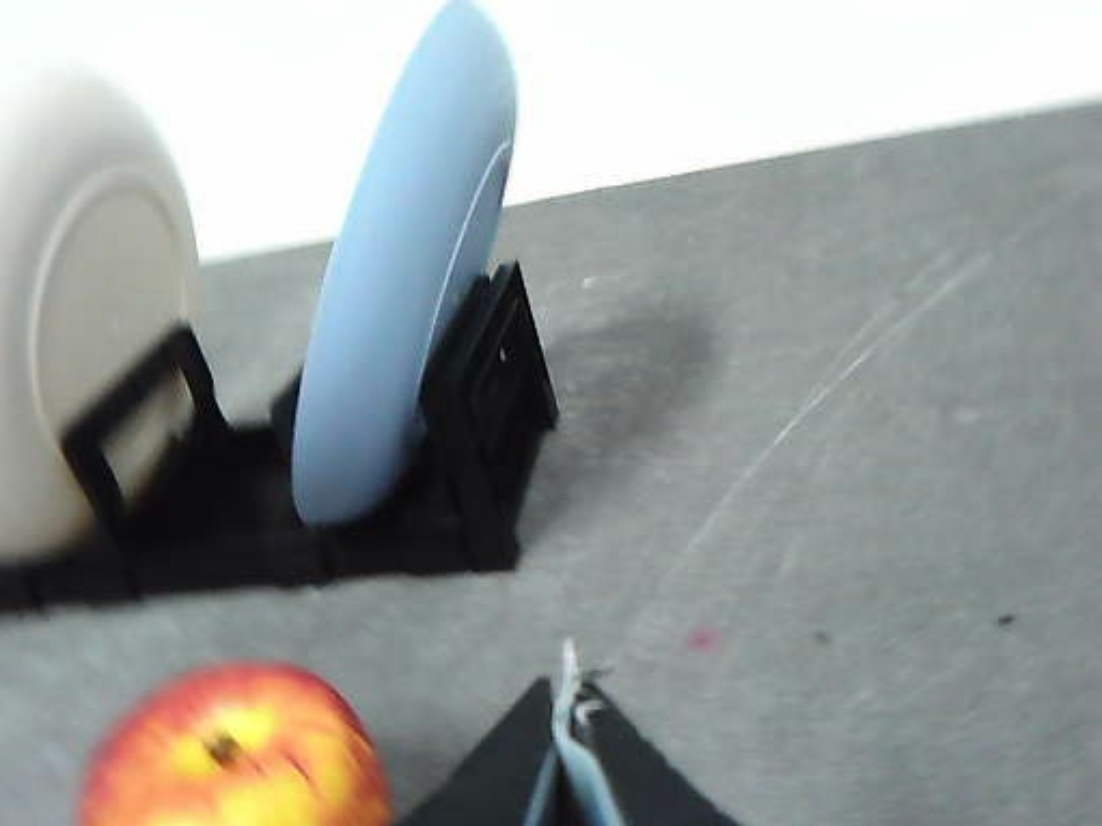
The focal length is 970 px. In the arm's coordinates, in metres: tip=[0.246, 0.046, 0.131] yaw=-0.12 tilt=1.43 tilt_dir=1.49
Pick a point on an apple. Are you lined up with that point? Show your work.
Apple: at (231, 773)
Where the gripper would land if lowered straight down: below the image
Gap right in the image ~ -0.092 m
Gap up in the image ~ 0.061 m
Image right, in the arm's axes = (cos(yaw), sin(yaw)) = (cos(-0.12), sin(-0.12)) = (0.993, -0.120)
Image up, in the arm's axes = (-sin(yaw), cos(yaw)) = (0.120, 0.993)
Move = gap right * image right + gap up * image up = -0.092 * (0.993, -0.120) + 0.061 * (0.120, 0.993) = (-0.084, 0.072) m
Goal = tip + move = (0.246, 0.046) + (-0.084, 0.072) = (0.162, 0.118) m
Length of the move = sqrt((-0.084)**2 + 0.072**2) = 0.111 m
Lined up (within 0.02 m)? 0.111 >= 0.02, so no
